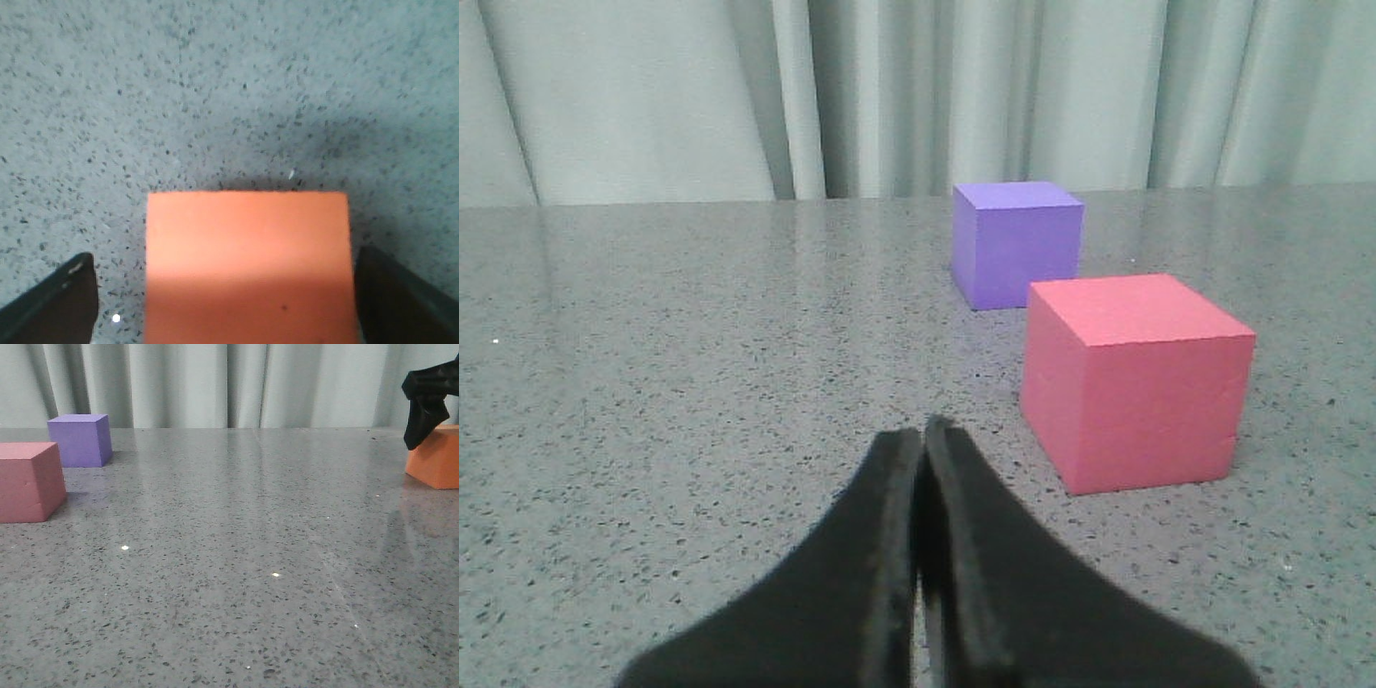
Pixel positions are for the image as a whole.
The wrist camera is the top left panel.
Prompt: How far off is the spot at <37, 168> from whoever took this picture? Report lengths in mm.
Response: Roughly 180 millimetres

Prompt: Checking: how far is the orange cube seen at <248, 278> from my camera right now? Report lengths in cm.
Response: Roughly 11.3 centimetres

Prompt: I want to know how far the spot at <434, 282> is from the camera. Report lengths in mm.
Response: Roughly 174 millimetres

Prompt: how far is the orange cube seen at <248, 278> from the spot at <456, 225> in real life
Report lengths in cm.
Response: Roughly 11.8 centimetres

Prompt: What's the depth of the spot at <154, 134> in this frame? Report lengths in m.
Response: Roughly 0.186 metres

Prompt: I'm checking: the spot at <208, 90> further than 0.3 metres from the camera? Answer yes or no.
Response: No

